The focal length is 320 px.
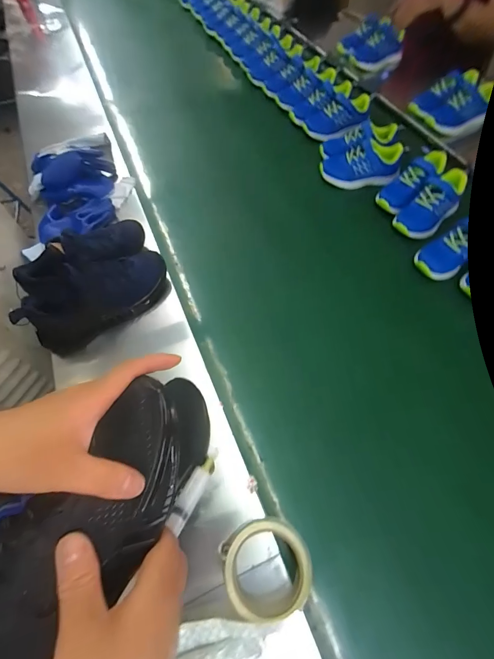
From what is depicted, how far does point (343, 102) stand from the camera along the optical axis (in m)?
0.839

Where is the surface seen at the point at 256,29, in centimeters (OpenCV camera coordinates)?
(3.4, -102.0, 107.5)

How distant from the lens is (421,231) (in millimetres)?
680

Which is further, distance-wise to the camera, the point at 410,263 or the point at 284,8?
the point at 284,8

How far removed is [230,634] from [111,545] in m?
0.264

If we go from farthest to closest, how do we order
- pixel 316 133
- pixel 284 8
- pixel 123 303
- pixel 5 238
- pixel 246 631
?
pixel 284 8 → pixel 316 133 → pixel 5 238 → pixel 123 303 → pixel 246 631

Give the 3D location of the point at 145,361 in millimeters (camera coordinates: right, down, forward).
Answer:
(-79, 25, 245)

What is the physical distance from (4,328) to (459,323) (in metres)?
0.830

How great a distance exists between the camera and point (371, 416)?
0.725 metres

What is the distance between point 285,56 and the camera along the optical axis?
0.982 m

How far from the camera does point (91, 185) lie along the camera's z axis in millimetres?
725

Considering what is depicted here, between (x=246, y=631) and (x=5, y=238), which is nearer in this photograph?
(x=246, y=631)

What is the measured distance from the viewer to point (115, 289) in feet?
1.779

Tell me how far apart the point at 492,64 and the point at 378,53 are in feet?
1.369

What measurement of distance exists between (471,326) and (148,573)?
67.6 centimetres

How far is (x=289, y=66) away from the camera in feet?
3.098

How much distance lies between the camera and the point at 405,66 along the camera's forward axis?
108.5cm

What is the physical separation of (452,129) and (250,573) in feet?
3.498

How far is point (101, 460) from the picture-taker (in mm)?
207

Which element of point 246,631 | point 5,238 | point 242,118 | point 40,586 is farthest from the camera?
point 242,118

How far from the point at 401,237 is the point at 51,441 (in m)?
0.738

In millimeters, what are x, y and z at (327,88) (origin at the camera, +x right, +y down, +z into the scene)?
(223, -662, 868)

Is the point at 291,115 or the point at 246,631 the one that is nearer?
the point at 246,631
